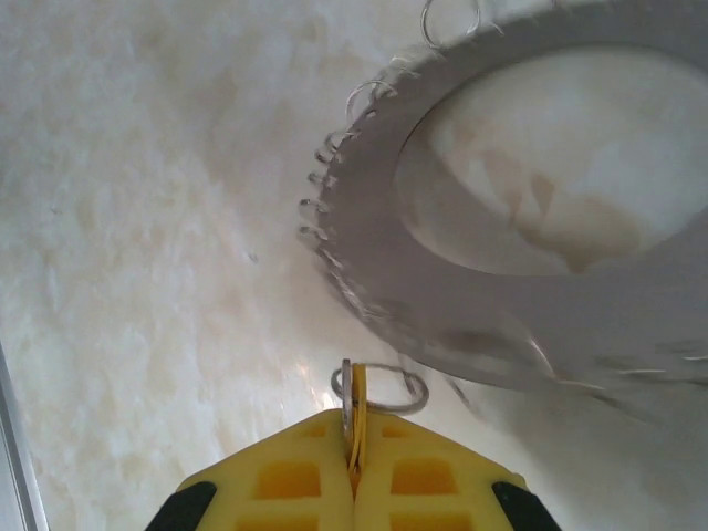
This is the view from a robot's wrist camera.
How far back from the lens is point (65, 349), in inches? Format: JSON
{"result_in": 9.4}
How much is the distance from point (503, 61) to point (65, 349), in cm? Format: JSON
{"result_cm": 26.1}
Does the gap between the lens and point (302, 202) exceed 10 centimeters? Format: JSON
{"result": true}
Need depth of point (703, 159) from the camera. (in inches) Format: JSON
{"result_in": 5.1}
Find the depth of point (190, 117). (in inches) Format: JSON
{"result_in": 9.1}
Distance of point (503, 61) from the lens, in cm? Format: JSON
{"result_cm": 16.2}
